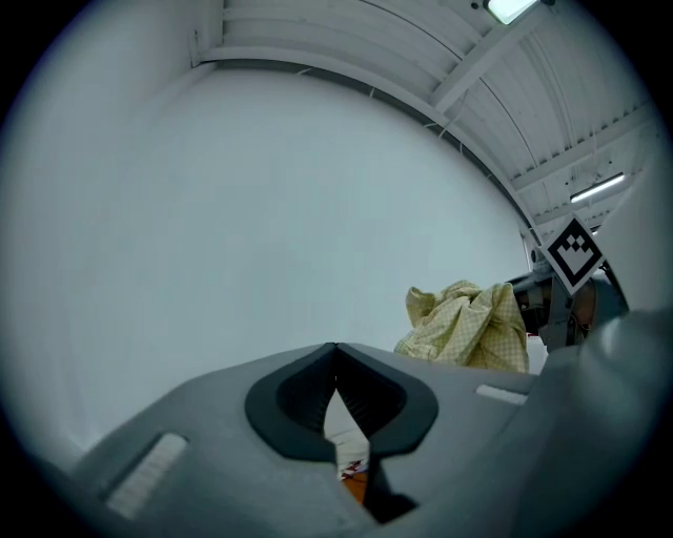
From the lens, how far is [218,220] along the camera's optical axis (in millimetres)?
410

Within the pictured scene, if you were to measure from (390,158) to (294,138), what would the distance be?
500 millimetres

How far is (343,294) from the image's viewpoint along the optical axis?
488 millimetres

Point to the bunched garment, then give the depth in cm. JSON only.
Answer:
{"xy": [469, 325], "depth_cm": 15.6}

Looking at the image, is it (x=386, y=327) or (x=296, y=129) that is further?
(x=296, y=129)

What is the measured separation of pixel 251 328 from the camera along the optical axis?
38.6 cm

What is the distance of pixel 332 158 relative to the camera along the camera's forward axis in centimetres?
60.2

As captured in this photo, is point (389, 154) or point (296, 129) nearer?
point (296, 129)

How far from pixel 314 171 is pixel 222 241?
41.3cm

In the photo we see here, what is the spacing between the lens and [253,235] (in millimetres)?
438

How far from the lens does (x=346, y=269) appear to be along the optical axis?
0.510m

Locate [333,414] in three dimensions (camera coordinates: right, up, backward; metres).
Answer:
(-0.005, -0.459, -0.387)

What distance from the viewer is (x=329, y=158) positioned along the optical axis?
59.7 cm

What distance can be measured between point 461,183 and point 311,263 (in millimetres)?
1363

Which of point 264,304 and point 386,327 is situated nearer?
point 264,304

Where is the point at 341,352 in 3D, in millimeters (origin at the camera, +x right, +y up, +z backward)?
(4, -55, -95)

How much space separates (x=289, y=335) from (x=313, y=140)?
2.552 ft

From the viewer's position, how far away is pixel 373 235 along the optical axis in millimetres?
575
